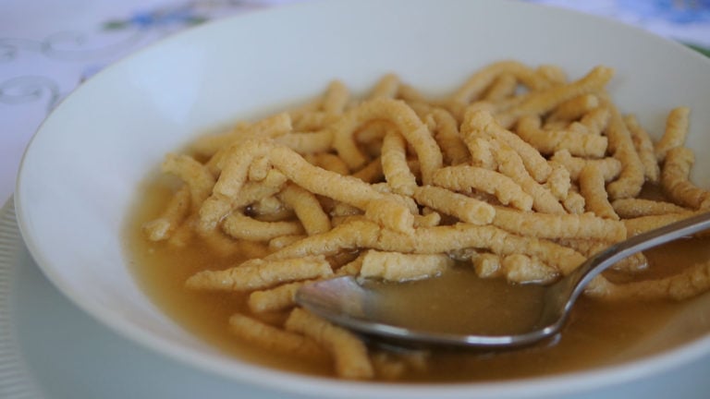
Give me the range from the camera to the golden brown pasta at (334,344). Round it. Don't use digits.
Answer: Twenty-six centimetres
